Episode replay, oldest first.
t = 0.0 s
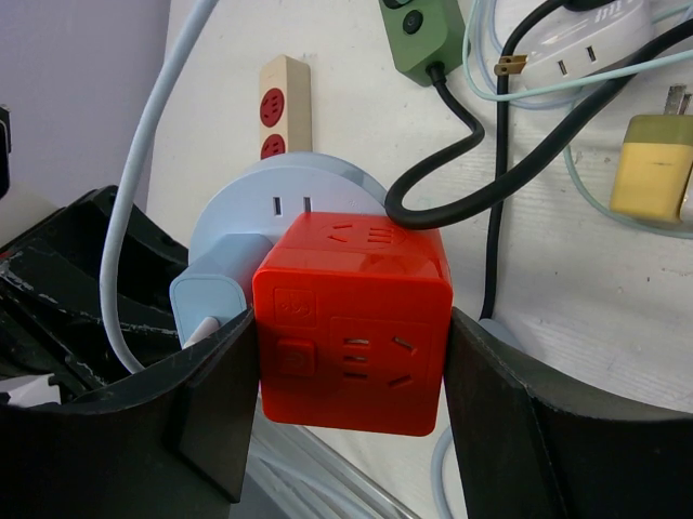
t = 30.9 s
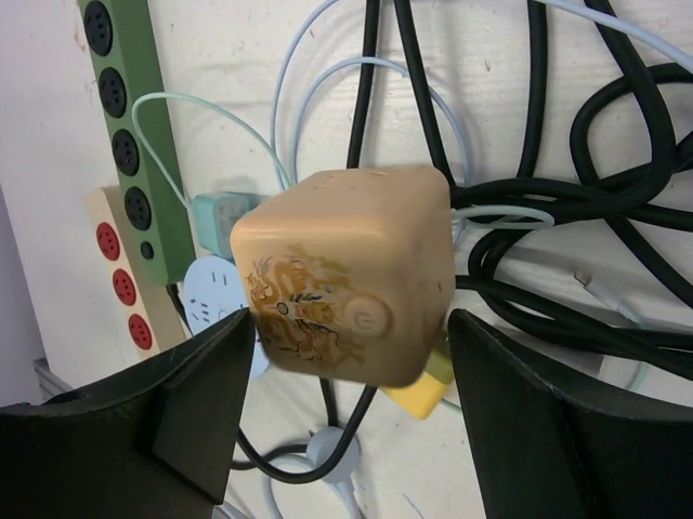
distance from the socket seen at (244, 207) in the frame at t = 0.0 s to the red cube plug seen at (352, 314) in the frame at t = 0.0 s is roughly 80mm
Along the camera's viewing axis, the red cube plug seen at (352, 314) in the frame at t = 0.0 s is 125mm out.
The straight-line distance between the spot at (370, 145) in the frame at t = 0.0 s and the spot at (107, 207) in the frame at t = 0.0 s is 208mm.
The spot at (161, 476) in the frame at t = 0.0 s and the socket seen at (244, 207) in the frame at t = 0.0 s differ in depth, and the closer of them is the spot at (161, 476) in the frame at t = 0.0 s.
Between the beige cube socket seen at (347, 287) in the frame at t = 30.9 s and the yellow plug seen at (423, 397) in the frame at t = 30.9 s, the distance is 135mm.
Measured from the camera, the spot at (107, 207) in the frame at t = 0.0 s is 216mm away.
